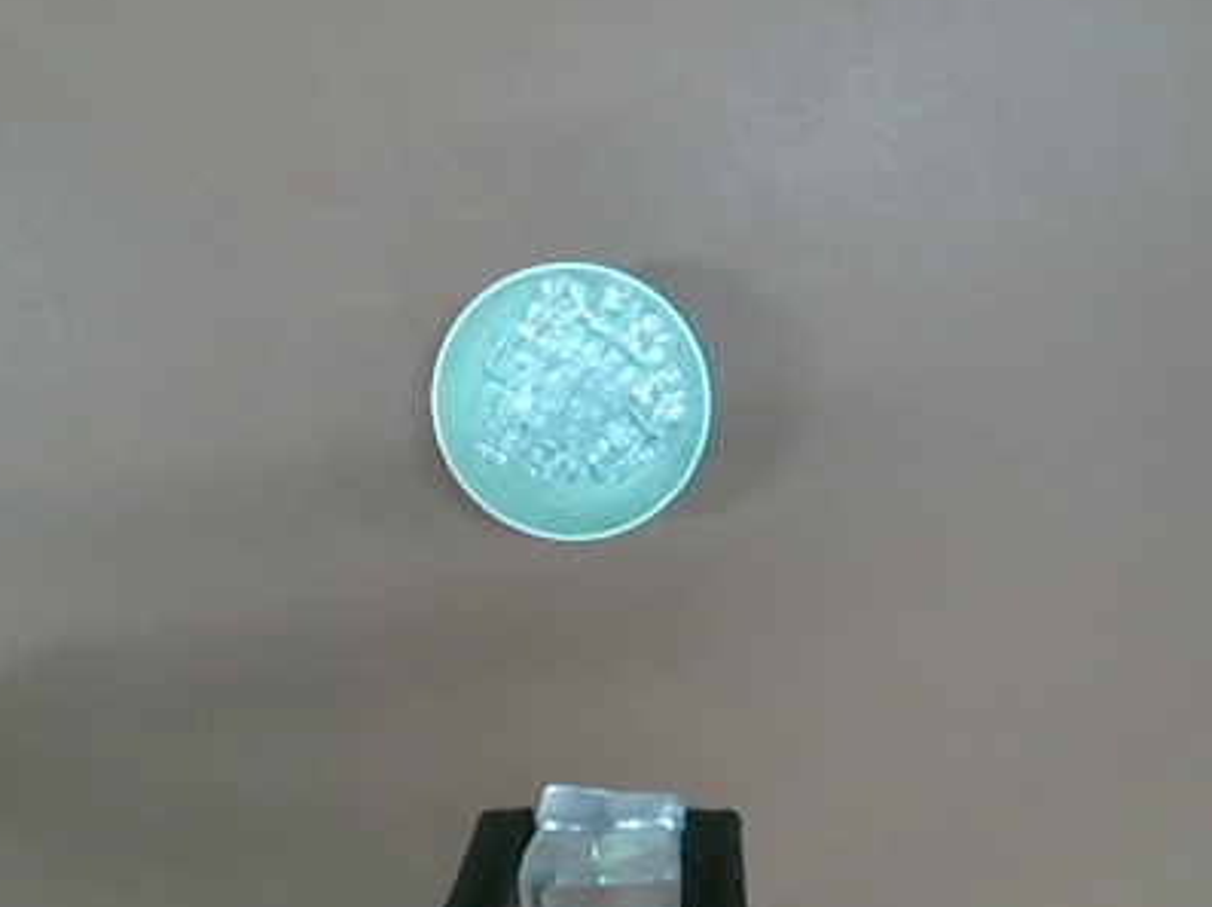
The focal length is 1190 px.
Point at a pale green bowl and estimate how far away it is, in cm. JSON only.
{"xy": [593, 514], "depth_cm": 59.1}
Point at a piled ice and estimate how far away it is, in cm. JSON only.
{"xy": [593, 395], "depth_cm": 59.2}
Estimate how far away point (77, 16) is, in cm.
59.8
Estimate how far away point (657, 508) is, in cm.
57.4
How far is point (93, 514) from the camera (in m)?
0.639
